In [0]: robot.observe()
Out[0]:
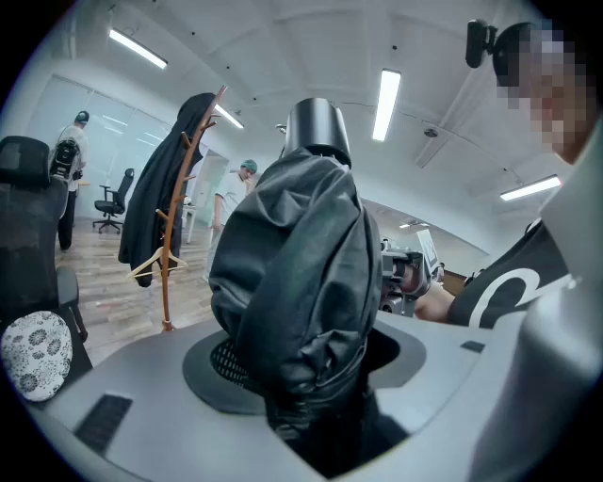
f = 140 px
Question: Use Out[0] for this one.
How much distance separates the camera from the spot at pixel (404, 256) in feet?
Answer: Depth: 0.6 feet.

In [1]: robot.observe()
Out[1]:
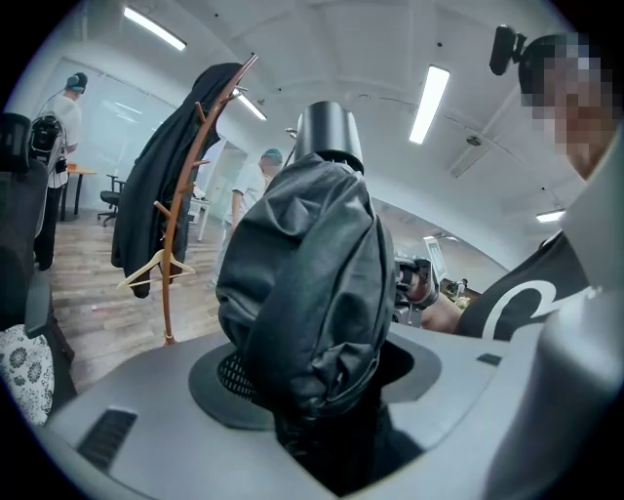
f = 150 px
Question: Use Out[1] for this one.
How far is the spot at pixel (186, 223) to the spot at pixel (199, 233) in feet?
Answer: Close to 8.3 feet.

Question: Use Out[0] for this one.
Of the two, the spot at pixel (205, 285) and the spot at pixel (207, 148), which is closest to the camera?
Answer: the spot at pixel (205, 285)

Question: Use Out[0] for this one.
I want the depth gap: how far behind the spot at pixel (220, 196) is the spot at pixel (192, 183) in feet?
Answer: Depth difference is 6.3 feet.

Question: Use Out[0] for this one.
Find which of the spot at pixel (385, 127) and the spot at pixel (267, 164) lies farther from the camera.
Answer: I think the spot at pixel (267, 164).

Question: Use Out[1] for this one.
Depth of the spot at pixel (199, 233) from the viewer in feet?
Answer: About 8.1 feet.

